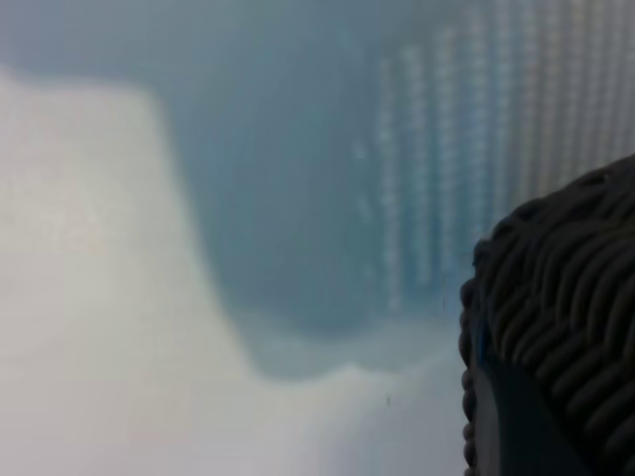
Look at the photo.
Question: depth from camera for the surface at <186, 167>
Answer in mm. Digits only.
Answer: 144

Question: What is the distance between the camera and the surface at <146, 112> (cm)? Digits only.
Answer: 13.1

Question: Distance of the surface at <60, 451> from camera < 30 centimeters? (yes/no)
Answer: yes

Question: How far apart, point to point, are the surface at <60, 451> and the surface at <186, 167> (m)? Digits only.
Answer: 0.104

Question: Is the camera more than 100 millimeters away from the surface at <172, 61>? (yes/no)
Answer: yes

